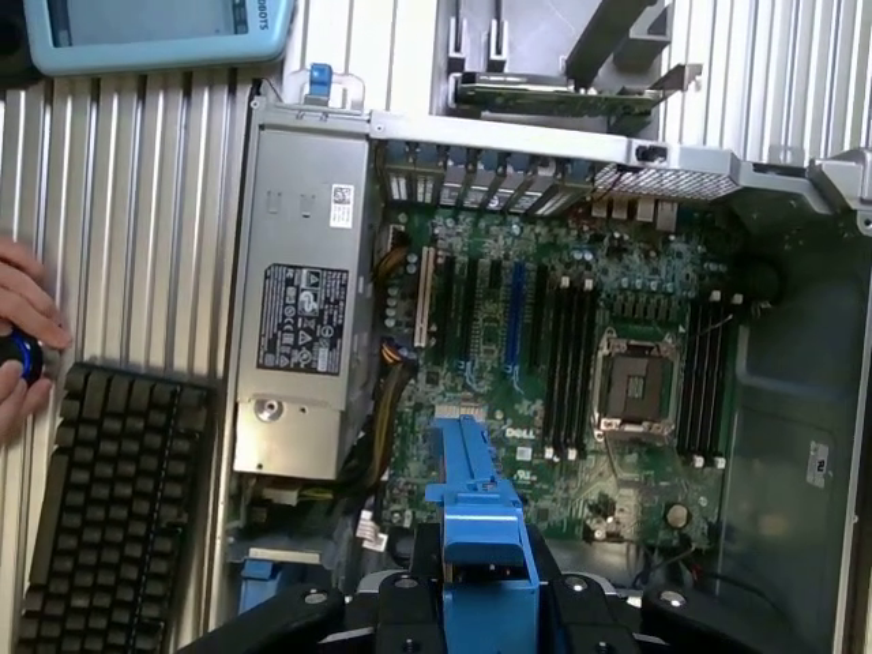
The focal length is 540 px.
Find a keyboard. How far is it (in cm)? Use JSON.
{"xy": [111, 506], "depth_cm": 46.0}
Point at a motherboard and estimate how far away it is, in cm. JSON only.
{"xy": [545, 342], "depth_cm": 48.0}
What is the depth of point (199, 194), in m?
0.49
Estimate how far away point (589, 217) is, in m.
0.47
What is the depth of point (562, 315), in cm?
48.0
